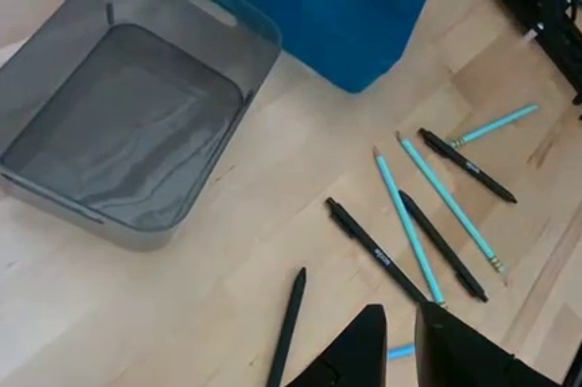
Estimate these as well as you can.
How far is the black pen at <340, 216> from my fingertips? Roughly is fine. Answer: 0.30 m
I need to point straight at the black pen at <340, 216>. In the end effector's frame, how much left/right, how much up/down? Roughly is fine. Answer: 0.02 m left, 0.06 m down
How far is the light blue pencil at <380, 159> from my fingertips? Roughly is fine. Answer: 0.35 m
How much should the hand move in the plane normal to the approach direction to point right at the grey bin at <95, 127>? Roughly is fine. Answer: 0.21 m left, 0.03 m up
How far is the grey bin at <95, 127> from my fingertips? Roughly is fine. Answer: 0.33 m
